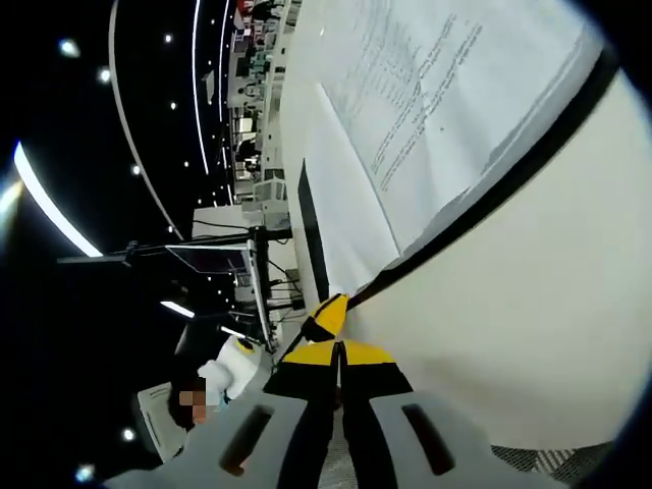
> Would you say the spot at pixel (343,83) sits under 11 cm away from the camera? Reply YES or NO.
NO.
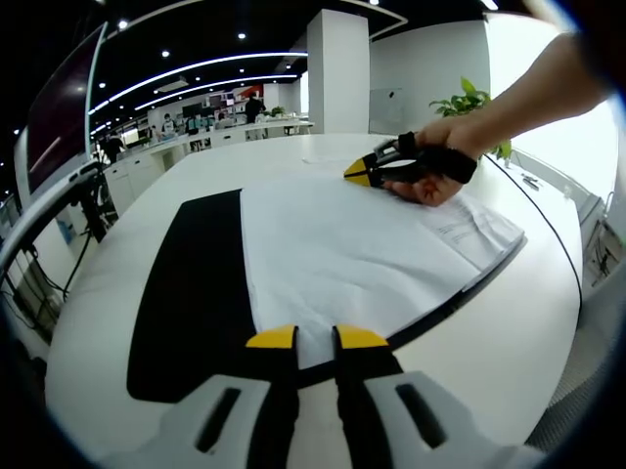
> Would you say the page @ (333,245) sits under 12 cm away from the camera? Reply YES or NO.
NO.
